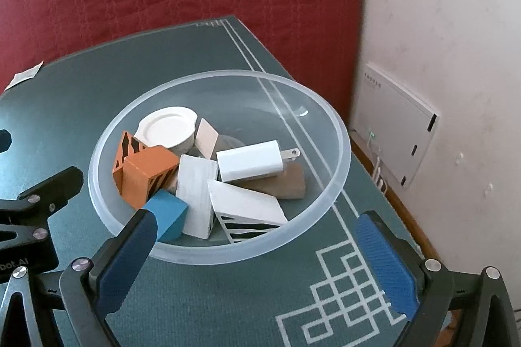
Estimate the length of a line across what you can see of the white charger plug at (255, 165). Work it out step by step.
Real size: about 2.0 cm
Edges: (251, 145), (258, 178)
Apparent size = sqrt((258 - 251)^2 + (178 - 145)^2) = 34 px
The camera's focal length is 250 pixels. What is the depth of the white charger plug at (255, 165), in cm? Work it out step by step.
Distance = focal length * real size / apparent size = 250 * 2.0 / 34 = 14.7 cm
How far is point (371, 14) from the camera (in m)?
0.697
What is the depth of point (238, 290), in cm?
11.8
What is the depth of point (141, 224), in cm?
8.9
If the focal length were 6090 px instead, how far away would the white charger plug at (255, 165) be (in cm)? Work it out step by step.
Distance = focal length * real size / apparent size = 6090 * 2.0 / 34 = 358.2 cm
